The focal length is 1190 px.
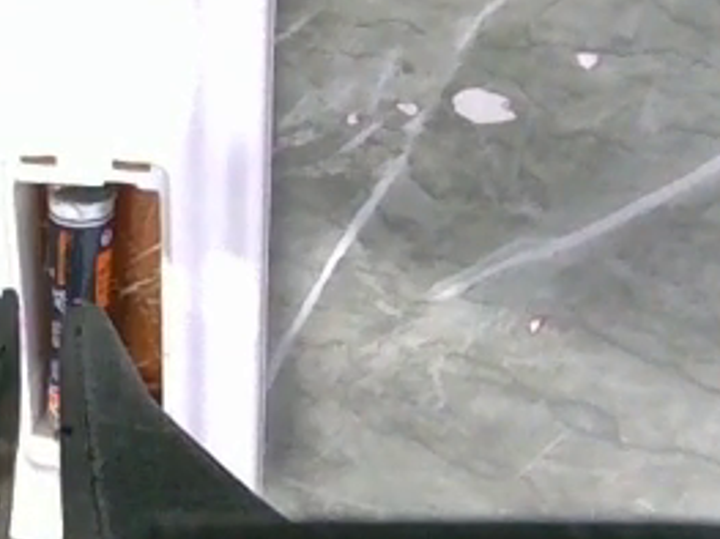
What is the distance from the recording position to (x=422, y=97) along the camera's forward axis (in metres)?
0.179

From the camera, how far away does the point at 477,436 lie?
0.209m

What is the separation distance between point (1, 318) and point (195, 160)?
43 mm

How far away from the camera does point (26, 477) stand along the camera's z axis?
19.7 centimetres

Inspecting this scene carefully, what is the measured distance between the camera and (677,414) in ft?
0.673

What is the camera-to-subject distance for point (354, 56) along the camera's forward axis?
17.6 cm

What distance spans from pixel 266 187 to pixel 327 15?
2.6 centimetres

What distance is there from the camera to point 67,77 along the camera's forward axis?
0.514 feet

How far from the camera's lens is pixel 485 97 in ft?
0.586

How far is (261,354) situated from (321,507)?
44 mm

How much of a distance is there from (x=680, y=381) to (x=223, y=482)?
0.127m

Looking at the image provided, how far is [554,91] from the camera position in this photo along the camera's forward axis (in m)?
0.178

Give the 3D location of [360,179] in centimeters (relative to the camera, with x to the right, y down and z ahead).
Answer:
(-0.1, -1.4, 18.6)

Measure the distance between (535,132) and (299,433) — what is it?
67 millimetres

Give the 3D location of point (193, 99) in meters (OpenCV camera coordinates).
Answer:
(-0.023, -0.023, 0.160)

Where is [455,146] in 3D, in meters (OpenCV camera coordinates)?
(0.013, -0.018, 0.183)

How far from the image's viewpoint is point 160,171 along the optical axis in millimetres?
164

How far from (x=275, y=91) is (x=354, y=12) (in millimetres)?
17
